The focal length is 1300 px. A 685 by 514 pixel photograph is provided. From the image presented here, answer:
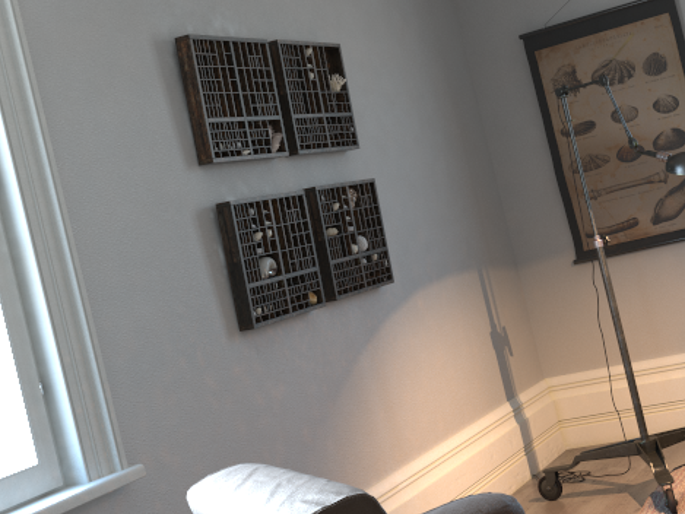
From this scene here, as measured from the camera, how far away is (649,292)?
6.03 m

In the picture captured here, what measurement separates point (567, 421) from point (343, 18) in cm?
231

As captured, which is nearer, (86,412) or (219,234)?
(86,412)

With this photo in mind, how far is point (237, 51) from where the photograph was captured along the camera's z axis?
4.39 metres

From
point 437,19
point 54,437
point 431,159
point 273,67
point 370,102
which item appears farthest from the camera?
point 437,19

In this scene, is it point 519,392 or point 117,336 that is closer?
point 117,336

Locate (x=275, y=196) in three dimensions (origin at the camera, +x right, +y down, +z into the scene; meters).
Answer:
(-0.22, -0.20, 4.38)

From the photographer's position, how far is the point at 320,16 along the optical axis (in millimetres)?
5092

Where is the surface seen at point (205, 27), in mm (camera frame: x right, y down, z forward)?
(-456, -769, 4370)

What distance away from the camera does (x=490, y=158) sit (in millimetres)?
6311

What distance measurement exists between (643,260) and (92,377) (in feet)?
10.7

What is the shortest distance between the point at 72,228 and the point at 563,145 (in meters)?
3.09

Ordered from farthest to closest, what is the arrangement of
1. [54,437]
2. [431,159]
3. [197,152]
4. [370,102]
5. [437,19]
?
1. [437,19]
2. [431,159]
3. [370,102]
4. [197,152]
5. [54,437]

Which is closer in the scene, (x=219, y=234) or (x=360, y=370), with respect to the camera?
(x=219, y=234)

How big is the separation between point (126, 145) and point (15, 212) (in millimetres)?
522

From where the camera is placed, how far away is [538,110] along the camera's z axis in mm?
6181

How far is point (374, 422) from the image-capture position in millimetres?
4812

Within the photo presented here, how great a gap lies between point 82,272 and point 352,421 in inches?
55.4

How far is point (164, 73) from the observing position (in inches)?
162

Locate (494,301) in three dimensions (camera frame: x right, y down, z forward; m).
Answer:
(0.71, 0.21, 6.00)

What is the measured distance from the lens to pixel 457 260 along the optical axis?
18.8ft

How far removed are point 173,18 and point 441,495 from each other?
2.11 m

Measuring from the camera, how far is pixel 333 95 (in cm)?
491
